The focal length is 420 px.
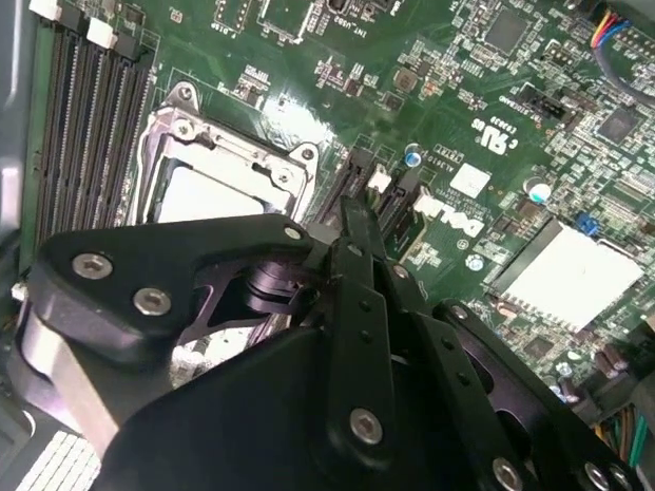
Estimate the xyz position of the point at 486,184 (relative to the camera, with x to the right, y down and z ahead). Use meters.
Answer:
(0.068, -0.026, 0.179)

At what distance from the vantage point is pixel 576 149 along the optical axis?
6.58 inches

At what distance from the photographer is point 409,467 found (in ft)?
0.23

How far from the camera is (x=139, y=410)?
0.06 metres

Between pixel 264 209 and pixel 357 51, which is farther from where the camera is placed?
pixel 264 209

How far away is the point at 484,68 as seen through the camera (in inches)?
6.10

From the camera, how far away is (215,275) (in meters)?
0.10

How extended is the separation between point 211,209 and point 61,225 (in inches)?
3.33

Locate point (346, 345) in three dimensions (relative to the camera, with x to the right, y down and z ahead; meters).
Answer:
(0.004, 0.019, 0.081)

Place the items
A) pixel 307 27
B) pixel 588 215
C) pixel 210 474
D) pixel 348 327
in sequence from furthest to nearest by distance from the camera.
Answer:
pixel 588 215
pixel 307 27
pixel 348 327
pixel 210 474

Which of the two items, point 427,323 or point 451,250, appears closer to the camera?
point 427,323

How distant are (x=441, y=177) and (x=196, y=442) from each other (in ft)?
0.49

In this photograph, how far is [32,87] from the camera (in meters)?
0.17

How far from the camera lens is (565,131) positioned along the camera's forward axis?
0.16 meters

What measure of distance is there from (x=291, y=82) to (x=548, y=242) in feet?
0.42

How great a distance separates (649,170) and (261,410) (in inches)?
7.19

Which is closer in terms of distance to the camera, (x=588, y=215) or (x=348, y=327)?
(x=348, y=327)

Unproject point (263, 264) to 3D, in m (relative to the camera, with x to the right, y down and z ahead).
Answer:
(-0.017, 0.005, 0.112)

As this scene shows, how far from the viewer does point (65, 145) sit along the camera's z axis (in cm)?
18.5

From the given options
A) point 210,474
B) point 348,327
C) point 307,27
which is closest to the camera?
point 210,474

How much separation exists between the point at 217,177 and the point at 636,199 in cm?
17.9

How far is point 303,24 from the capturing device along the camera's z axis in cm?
15.3

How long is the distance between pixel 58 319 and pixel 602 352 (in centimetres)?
24.6
